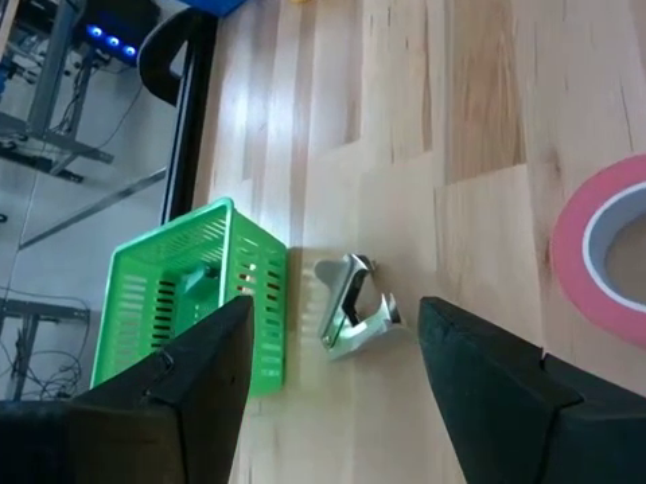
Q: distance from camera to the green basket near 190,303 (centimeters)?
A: 33.7 centimeters
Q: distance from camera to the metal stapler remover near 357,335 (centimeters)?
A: 20.3 centimeters
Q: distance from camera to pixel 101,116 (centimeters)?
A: 340.4 centimeters
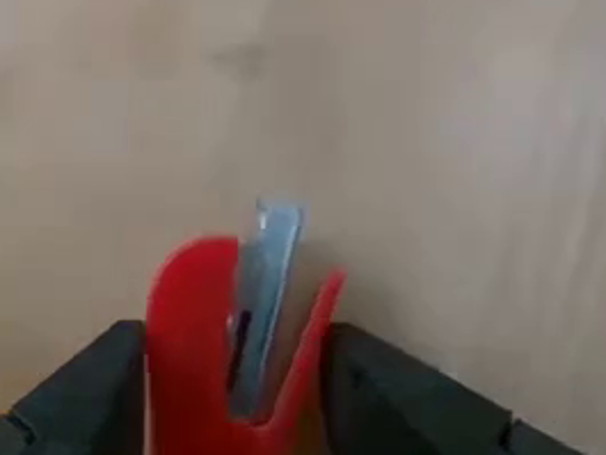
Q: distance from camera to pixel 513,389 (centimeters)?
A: 12.3 centimeters
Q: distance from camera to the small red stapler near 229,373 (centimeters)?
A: 10.7 centimeters
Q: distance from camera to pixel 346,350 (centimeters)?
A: 9.8 centimeters
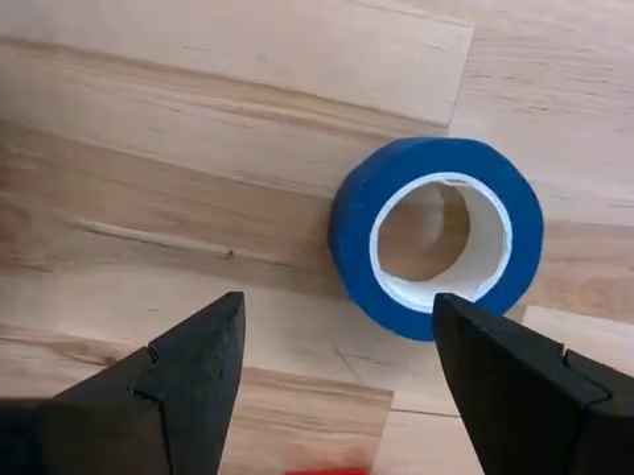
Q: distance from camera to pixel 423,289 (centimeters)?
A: 14.8 centimeters
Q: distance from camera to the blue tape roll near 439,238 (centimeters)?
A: 15.5 centimeters
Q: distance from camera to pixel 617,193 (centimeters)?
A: 15.7 centimeters
